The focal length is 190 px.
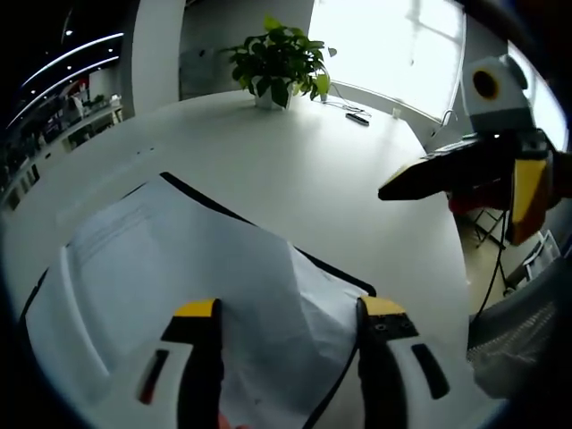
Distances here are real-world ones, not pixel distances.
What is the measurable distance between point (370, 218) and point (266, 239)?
13.8 cm

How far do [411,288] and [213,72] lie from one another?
10.568ft

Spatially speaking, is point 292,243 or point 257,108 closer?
point 292,243

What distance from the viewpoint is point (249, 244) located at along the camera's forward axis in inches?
6.29

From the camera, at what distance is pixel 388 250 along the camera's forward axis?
18.8cm

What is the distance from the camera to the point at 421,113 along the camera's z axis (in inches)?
57.47

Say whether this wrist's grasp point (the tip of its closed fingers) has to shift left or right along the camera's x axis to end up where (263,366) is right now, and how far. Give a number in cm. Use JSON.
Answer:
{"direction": "left", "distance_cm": 1.9}

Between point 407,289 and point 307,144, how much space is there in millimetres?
326

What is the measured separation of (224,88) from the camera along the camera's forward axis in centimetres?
224.1

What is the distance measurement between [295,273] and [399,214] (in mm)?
193

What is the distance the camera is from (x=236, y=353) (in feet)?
0.30

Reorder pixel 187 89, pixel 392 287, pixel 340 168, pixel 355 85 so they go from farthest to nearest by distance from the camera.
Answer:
pixel 187 89 → pixel 355 85 → pixel 340 168 → pixel 392 287

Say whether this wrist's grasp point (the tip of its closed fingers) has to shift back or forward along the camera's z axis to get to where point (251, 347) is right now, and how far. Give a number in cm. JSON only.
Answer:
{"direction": "back", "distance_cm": 1.8}

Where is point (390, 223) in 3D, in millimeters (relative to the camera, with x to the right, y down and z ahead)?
(134, 12, 222)

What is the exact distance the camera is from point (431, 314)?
13.0 cm

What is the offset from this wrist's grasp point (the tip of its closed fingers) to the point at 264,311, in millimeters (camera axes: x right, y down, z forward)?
(-20, 7, 0)

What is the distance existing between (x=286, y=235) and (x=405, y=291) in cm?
13.7

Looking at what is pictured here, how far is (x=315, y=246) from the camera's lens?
18.2 centimetres

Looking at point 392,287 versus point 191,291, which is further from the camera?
point 392,287

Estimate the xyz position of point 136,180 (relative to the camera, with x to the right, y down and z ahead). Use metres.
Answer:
(-0.244, -0.056, 0.226)

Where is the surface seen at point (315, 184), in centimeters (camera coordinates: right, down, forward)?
(3.8, -4.3, 26.4)

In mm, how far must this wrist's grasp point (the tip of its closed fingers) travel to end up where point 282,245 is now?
57

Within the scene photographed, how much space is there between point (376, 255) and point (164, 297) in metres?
0.20

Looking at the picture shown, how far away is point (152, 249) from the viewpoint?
0.14 m

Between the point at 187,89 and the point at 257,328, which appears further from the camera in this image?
the point at 187,89

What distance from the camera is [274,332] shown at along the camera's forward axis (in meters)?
0.10

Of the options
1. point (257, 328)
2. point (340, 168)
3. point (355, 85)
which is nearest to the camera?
point (257, 328)
